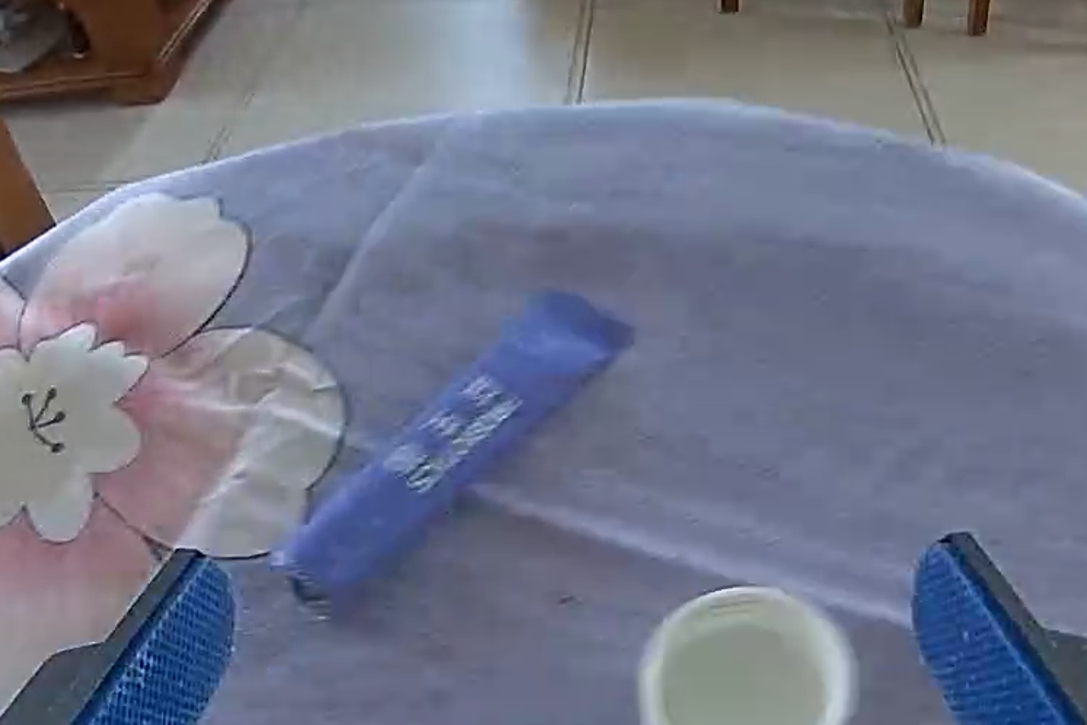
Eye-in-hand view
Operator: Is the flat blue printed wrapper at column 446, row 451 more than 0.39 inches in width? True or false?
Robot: true
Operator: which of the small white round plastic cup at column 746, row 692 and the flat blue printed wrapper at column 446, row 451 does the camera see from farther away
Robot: It's the flat blue printed wrapper.
